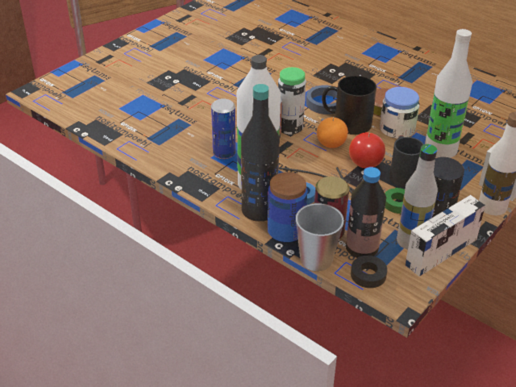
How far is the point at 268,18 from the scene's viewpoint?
2.28 metres

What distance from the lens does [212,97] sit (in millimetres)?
1957

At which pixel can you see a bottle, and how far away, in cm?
(418,196), 145.2 cm

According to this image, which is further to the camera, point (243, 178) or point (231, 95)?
point (231, 95)

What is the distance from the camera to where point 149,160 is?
175.9 cm

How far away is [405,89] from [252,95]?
47.0cm

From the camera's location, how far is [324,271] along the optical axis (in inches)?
58.88

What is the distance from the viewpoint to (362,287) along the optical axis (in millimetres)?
1464

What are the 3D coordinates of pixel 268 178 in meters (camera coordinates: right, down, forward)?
(0.022, -0.030, 1.535)

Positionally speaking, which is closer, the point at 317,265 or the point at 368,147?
the point at 317,265

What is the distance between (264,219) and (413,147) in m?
0.37

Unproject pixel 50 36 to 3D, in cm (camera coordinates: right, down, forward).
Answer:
(-107.1, -80.9, 398.6)

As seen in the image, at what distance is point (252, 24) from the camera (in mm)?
2255

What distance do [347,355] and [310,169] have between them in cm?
91.7

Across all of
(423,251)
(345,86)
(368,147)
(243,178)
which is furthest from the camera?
(345,86)

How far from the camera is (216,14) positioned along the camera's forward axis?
7.542 ft

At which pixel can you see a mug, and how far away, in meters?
[354, 106], 1.788 meters

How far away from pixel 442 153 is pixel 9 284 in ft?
3.44

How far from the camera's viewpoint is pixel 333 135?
175.5 cm
